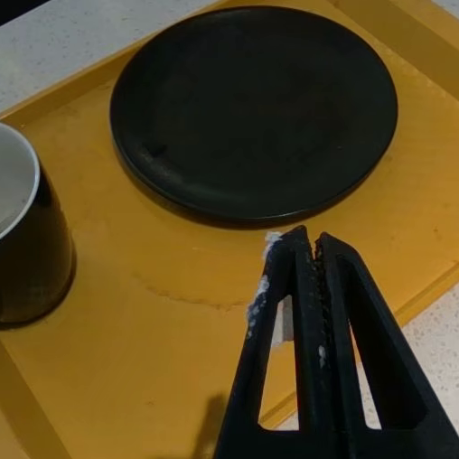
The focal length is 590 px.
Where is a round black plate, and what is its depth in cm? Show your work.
Position in the image: (255, 103)
Edge pixels: (111, 127), (396, 101)
Apparent size = sqrt((396 - 111)**2 + (127 - 101)**2) = 286 px
Real size ~ 20.7 cm
Depth = focal length * real size / apparent size = 590 * 20.7 / 286 = 42.7 cm
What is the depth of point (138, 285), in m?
0.374
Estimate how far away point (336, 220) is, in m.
0.399
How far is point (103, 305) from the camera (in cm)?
36.8
